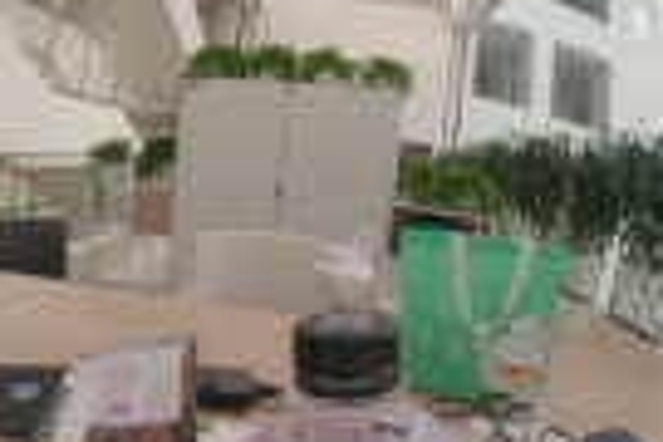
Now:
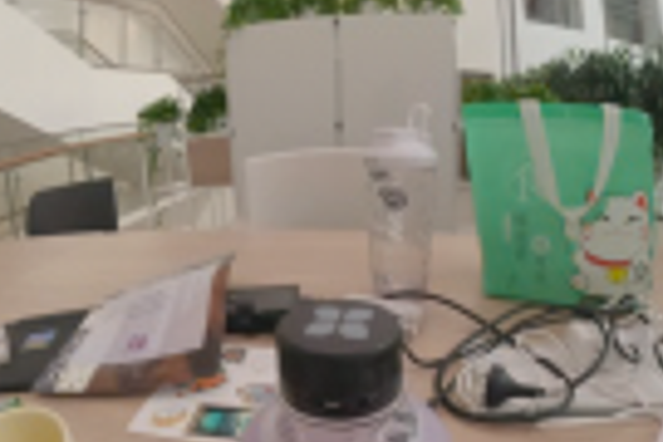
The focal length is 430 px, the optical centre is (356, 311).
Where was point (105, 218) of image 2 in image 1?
[55, 263]
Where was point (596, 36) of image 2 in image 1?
[540, 117]
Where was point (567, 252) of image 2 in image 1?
[474, 359]
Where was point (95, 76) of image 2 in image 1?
[54, 99]
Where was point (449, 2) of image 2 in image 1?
[401, 81]
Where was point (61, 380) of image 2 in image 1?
[56, 434]
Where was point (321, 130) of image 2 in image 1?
[263, 195]
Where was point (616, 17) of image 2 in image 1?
[564, 96]
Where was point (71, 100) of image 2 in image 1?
[28, 121]
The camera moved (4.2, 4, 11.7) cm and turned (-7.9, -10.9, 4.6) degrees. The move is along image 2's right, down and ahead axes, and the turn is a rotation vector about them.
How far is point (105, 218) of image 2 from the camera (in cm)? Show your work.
Match in image 1: (55, 263)
Lens distortion: too large to triangulate
Depth by eye ≈ 142.0 cm
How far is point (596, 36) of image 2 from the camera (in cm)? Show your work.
Match in image 1: (540, 117)
Lens distortion: too large to triangulate
Depth by eye ≈ 484.9 cm
